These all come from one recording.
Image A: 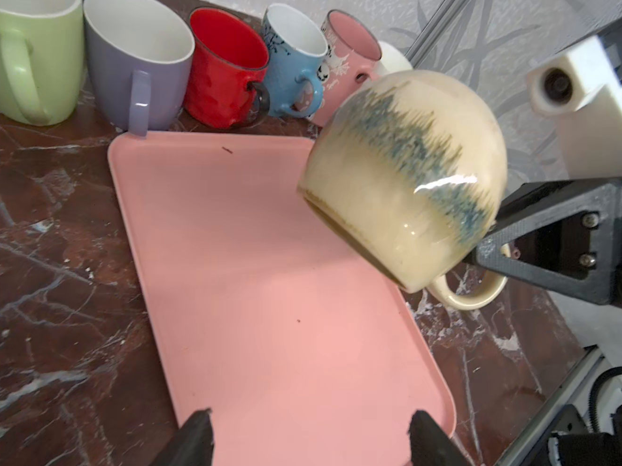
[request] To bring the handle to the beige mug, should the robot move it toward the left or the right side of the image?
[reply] right
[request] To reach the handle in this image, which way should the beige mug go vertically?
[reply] up
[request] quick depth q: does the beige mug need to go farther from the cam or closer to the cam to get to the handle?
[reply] farther
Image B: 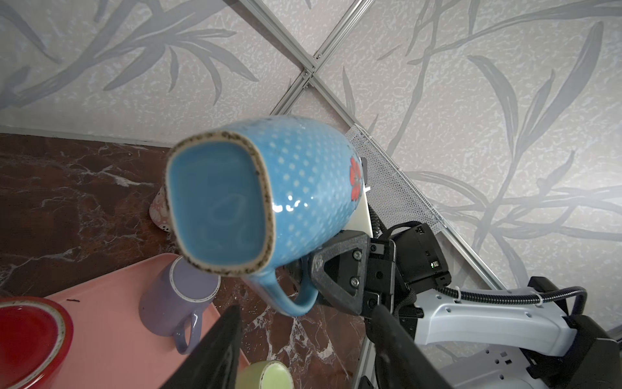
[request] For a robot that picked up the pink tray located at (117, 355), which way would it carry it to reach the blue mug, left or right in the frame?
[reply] right
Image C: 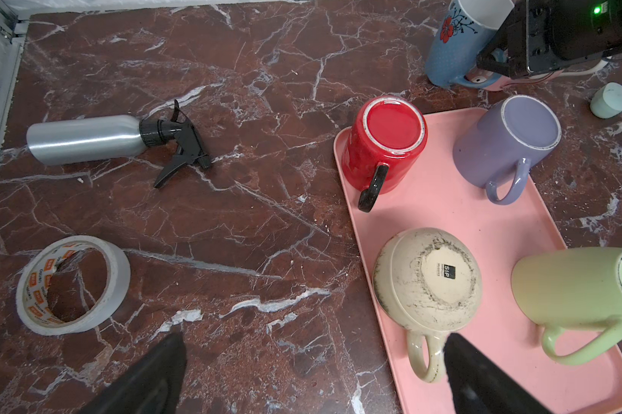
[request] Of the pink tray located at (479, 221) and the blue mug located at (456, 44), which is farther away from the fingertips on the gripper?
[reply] blue mug
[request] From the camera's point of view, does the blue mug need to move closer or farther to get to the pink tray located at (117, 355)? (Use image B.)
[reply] farther
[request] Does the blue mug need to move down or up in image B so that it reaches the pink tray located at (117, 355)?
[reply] down
